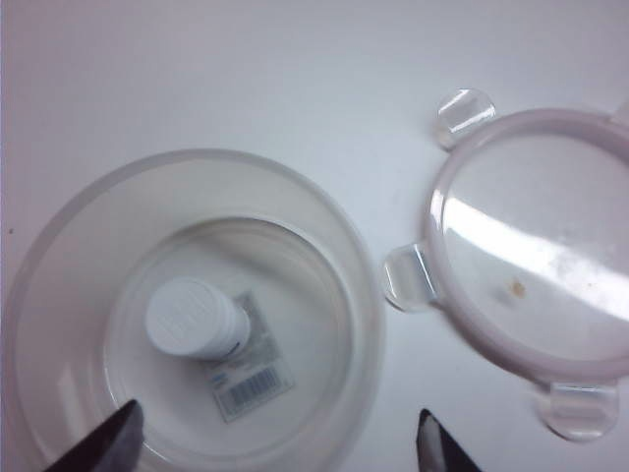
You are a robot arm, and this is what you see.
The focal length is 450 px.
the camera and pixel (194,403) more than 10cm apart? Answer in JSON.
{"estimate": true}

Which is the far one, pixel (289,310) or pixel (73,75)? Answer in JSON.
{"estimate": "pixel (73,75)"}

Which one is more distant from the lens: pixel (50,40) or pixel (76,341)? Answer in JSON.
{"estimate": "pixel (50,40)"}

